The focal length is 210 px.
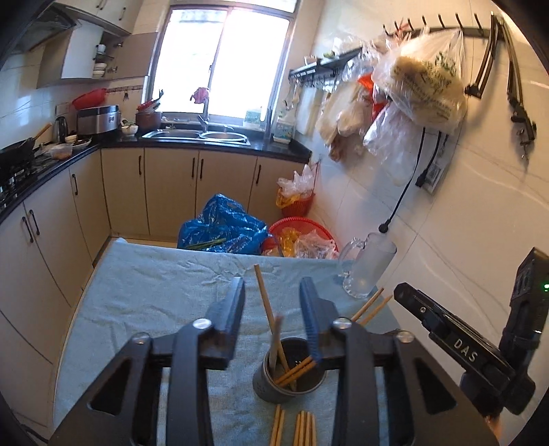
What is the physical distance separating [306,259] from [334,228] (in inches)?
19.71

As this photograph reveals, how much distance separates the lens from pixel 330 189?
106.8 centimetres

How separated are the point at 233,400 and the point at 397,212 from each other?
689 millimetres

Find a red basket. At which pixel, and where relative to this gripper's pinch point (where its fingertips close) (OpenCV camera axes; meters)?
(303, 229), offset (0.140, -0.030, 0.841)

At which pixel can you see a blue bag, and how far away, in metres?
(223, 228), 0.818 metres

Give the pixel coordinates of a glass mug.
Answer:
[365,271]

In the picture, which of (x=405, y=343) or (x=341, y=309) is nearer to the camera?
(x=405, y=343)

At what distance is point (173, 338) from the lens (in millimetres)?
67

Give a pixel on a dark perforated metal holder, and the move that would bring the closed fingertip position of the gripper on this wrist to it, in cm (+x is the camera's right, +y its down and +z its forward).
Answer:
(267, 387), offset (-0.6, 16.7, 8.3)

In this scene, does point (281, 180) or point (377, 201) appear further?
point (281, 180)

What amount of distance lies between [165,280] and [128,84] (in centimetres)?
182.8

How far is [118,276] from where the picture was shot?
35.9cm

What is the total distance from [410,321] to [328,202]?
2.407ft

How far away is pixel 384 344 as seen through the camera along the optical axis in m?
0.06

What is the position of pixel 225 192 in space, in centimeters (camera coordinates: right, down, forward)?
(-31.5, -23.9, 136.2)

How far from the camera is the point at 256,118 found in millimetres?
1641

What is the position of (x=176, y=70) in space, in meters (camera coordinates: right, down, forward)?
(-0.839, -1.371, 1.306)

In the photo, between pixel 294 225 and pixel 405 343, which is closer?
pixel 405 343

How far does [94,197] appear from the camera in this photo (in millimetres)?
1023

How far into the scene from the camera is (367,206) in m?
0.78

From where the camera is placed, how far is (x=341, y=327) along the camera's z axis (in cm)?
7.3
